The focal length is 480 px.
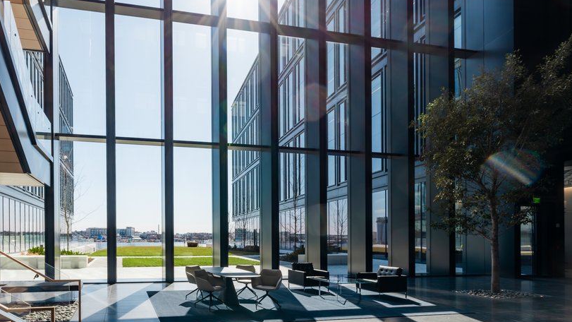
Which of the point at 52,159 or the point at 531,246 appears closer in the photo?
the point at 52,159

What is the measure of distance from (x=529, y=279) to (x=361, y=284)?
6.24 metres

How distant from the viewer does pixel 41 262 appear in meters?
8.07

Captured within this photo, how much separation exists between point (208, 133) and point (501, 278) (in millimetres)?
9657

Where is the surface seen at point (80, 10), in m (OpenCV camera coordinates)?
(-5.41, -3.93, 12.59)

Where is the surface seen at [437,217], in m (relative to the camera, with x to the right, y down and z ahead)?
(4.63, 1.71, 14.77)

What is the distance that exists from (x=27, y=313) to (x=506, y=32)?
1452cm

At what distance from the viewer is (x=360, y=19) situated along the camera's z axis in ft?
48.2

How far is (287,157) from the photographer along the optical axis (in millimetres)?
15719

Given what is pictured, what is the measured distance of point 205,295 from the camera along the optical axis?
10.7 m

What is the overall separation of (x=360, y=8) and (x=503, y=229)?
26.0ft

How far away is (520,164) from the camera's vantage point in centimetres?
1147

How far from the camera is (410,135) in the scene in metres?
14.8

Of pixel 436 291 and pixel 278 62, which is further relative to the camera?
pixel 278 62

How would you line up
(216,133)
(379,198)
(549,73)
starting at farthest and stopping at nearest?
(379,198) → (216,133) → (549,73)

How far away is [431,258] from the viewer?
50.0 ft

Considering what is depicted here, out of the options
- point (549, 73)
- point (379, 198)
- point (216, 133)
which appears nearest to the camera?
point (549, 73)

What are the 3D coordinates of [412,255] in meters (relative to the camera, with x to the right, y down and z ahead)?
(3.80, 2.82, 14.50)

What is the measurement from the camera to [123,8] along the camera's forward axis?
41.6ft

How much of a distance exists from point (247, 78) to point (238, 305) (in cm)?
698

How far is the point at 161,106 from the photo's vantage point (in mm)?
13189

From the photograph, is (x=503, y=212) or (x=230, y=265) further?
(x=230, y=265)

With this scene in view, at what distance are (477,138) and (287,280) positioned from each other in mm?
6294
